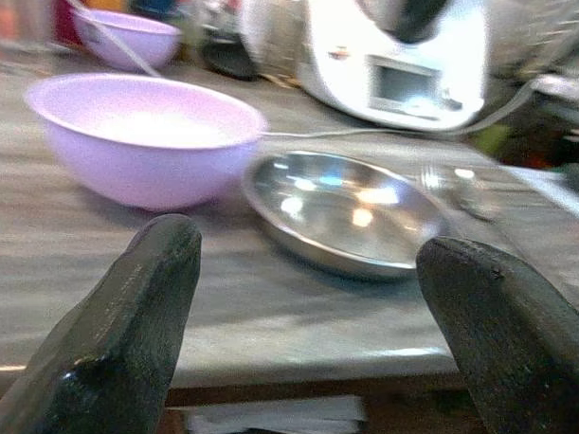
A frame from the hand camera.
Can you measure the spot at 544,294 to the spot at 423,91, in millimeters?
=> 584 millimeters
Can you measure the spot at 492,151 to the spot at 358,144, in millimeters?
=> 499 millimeters
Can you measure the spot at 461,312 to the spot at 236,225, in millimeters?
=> 196 millimeters
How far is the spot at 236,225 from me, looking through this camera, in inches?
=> 10.4 inches
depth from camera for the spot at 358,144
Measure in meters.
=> 0.507 meters
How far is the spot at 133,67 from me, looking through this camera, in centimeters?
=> 55.2 centimeters
